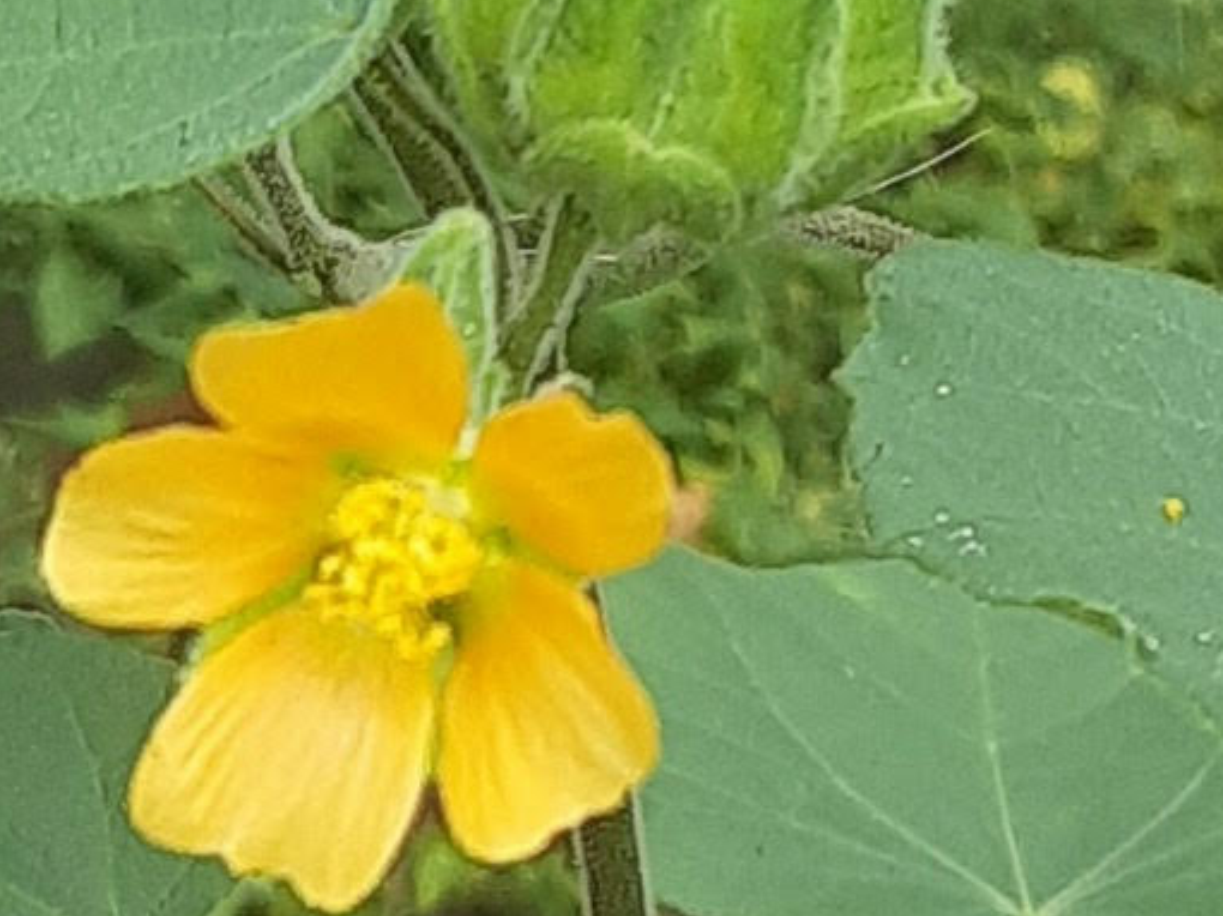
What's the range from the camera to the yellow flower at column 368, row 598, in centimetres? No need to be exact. Its depth is about 23 centimetres.
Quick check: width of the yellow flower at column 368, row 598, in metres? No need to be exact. Just about 0.03 metres.
